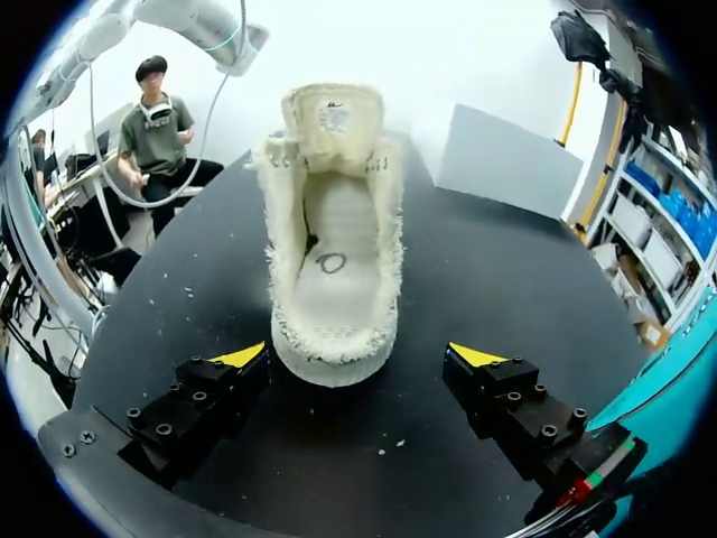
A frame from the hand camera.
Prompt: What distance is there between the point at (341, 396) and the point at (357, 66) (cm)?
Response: 159.9 cm.

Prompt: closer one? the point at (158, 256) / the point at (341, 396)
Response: The point at (341, 396).

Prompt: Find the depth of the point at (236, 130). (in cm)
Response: 130.3 cm.

